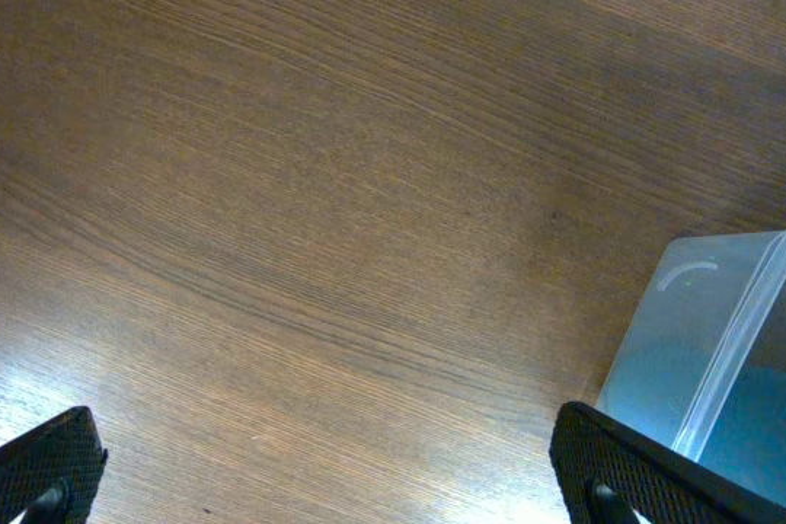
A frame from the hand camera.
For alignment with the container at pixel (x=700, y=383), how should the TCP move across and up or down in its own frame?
16.7 centimetres to the right; 6.9 centimetres down.
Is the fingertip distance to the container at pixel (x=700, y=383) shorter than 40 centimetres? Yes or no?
Yes.
